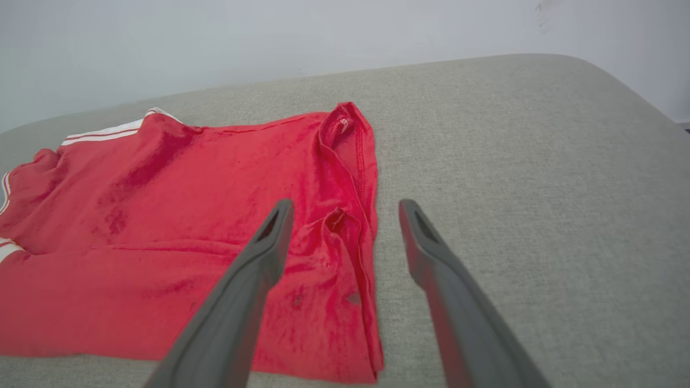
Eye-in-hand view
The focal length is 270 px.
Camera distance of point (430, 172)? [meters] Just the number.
0.226
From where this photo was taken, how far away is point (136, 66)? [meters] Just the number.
0.549
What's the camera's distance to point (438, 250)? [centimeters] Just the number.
8.0
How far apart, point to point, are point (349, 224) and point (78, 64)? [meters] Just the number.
0.751
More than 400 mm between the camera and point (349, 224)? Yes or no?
no
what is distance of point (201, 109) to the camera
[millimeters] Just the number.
360
